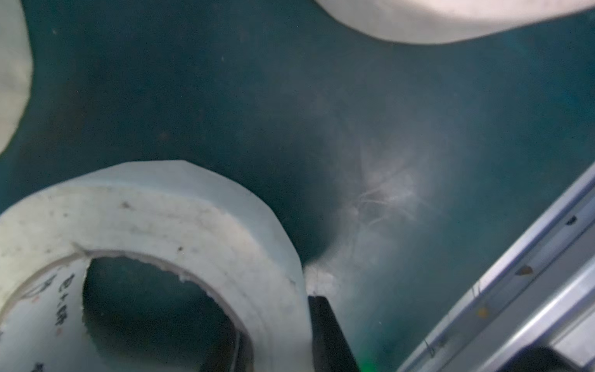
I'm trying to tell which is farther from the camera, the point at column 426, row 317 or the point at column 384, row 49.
The point at column 426, row 317

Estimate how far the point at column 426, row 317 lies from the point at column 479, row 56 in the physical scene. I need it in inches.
4.2 inches

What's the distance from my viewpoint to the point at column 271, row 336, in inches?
2.7 inches

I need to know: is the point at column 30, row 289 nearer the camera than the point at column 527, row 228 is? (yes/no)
Yes

